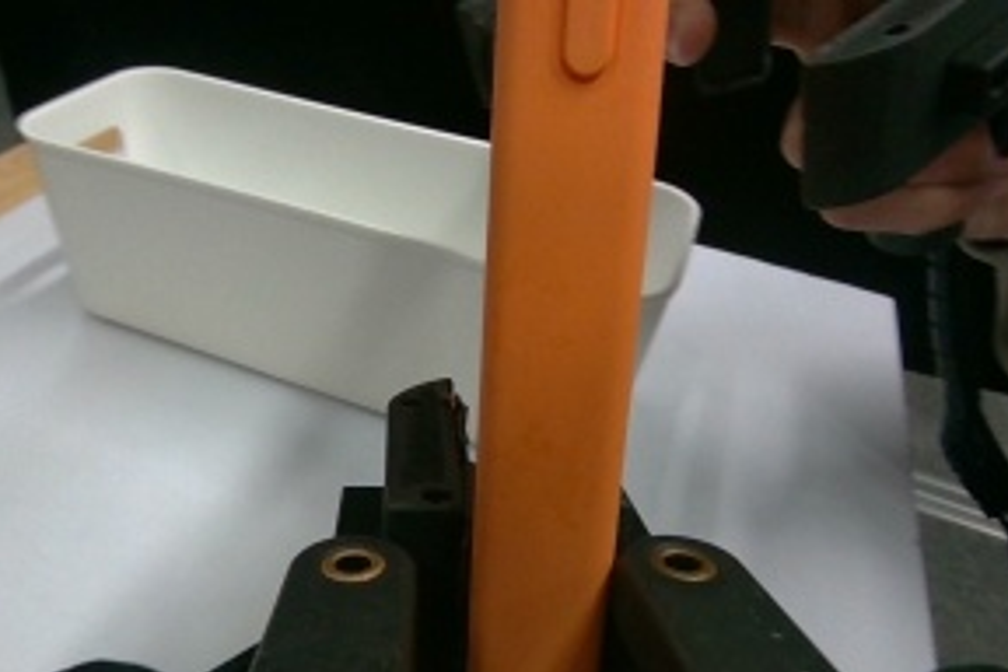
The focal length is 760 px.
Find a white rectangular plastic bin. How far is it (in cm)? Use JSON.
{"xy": [271, 218], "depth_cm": 28.7}
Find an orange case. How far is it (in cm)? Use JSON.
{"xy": [579, 47], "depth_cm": 6.1}
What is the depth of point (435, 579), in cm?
8.5
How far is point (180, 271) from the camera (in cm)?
32.5
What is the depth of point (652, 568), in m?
0.073
